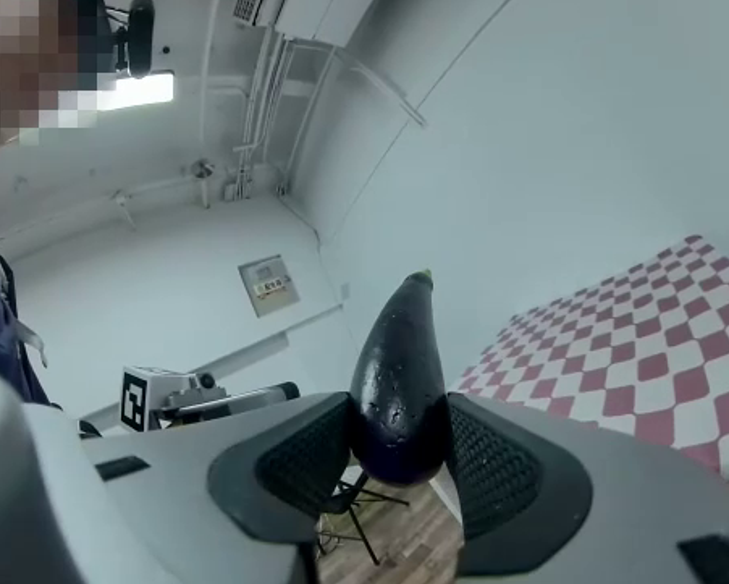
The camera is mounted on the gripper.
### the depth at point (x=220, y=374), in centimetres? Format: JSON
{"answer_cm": 204}

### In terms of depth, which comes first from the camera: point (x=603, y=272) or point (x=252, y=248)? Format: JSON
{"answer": "point (x=603, y=272)"}

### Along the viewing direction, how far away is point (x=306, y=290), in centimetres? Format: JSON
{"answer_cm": 257}

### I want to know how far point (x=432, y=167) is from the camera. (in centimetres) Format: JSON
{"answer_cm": 134}

